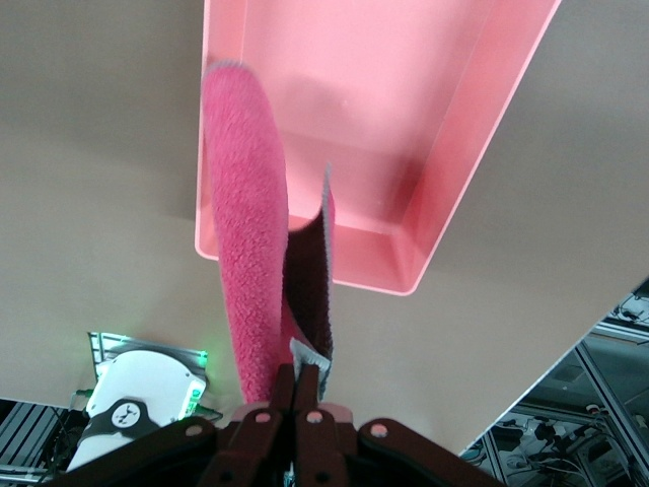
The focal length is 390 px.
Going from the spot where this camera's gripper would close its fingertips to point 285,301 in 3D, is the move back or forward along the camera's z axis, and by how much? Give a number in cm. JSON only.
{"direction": "forward", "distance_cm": 3.1}

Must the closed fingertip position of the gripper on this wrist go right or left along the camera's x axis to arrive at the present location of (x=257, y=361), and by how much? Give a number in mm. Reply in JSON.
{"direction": "left", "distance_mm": 18}

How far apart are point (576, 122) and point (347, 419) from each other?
43.1 cm

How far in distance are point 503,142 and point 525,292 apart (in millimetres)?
245

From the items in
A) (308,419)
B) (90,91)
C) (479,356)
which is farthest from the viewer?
(479,356)

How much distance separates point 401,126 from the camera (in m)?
0.420

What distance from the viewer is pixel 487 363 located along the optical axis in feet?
2.193

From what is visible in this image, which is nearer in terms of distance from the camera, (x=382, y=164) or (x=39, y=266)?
(x=382, y=164)

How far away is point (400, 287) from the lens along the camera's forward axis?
17.25 inches

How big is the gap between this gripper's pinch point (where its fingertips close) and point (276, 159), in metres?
0.111

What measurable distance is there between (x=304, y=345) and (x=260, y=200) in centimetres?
7.2

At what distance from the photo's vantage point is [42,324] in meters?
0.636

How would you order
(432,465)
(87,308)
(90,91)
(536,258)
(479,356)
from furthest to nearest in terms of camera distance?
(479,356)
(87,308)
(536,258)
(90,91)
(432,465)

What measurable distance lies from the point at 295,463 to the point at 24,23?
0.477 metres

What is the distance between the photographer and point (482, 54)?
360 millimetres

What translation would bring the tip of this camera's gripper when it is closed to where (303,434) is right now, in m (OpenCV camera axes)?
(0.004, -0.007, -0.055)

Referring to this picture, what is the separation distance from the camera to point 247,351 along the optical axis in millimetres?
166

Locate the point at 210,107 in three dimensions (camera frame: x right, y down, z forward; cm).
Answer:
(-6.1, -7.2, 20.4)

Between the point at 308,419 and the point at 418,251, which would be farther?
the point at 418,251

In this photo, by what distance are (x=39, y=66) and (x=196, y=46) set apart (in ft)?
0.543

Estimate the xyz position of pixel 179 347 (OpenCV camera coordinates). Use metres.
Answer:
(-0.250, 0.174, 0.664)

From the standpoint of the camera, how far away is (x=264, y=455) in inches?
3.82

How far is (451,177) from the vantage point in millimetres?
380

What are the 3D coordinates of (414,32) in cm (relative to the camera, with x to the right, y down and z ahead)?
(8.2, -19.9, 36.6)

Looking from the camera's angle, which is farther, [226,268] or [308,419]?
[226,268]

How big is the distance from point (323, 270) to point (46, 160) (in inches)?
17.14

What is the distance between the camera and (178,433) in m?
0.107
